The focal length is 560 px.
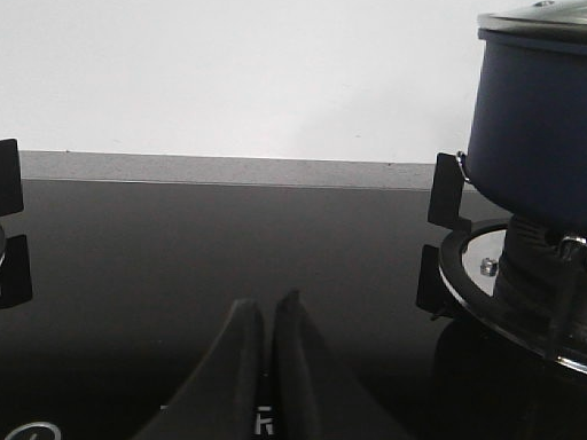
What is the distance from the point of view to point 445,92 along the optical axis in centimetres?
54.4

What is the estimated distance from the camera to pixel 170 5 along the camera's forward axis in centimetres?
49.5

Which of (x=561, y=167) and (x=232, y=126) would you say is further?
(x=232, y=126)

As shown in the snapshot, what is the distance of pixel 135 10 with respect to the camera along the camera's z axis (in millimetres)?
495

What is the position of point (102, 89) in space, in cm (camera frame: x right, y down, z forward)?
(-18.0, -12.3, 52.1)

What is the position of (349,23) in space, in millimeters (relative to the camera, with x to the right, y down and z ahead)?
(51, -181, 514)

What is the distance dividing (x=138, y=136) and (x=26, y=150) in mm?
108

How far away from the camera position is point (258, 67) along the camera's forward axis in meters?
0.52

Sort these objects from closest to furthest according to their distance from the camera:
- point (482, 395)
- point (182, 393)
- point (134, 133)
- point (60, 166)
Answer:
1. point (182, 393)
2. point (482, 395)
3. point (60, 166)
4. point (134, 133)

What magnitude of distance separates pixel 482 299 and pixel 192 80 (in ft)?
1.11

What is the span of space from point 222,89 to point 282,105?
59 mm

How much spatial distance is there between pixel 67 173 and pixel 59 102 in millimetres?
83

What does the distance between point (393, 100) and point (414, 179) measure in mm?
83

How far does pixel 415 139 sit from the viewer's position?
561 millimetres

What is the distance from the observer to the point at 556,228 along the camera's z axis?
268 mm

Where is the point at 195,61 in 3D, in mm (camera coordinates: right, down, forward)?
(-92, -148, 517)

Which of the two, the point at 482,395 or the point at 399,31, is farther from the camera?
the point at 399,31

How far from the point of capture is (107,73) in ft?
1.69

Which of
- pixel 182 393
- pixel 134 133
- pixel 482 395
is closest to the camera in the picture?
pixel 182 393

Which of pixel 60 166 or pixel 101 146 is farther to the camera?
pixel 101 146

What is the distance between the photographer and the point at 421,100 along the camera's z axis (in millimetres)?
546

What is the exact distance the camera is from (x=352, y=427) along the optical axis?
65 mm

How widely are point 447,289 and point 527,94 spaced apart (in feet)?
0.42
